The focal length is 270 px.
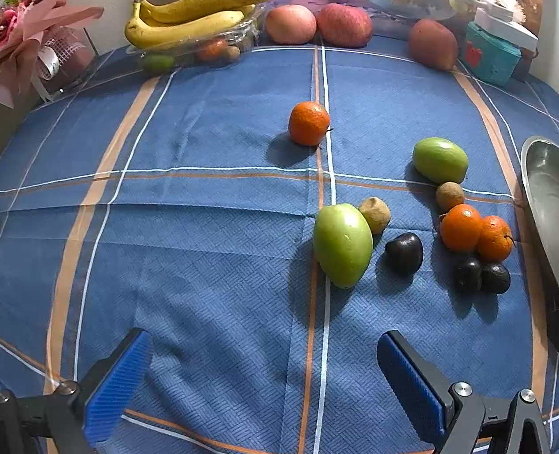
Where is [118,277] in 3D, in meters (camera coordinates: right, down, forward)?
(-0.130, 0.039, 0.187)

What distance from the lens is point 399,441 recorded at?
0.399ft

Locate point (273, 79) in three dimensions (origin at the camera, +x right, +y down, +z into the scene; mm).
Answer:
(-5, -172, 281)

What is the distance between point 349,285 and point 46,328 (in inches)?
10.45

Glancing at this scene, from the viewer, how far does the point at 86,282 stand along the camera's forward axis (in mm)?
187

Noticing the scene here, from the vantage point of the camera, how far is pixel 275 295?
175 mm

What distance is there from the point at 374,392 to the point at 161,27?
454 mm

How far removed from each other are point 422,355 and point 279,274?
0.115 meters

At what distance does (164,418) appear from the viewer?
138mm

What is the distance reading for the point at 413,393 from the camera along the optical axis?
7.1 cm

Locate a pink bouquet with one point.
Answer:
(24, 42)

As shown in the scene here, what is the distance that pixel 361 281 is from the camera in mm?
175

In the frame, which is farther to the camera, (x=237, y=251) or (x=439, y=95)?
(x=439, y=95)

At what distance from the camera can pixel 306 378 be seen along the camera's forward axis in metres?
0.148

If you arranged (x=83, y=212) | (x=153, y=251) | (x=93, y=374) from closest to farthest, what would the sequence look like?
1. (x=93, y=374)
2. (x=153, y=251)
3. (x=83, y=212)

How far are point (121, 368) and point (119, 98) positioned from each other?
0.376 m

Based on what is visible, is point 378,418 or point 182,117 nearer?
point 378,418

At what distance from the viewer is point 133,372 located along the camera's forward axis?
0.263 feet
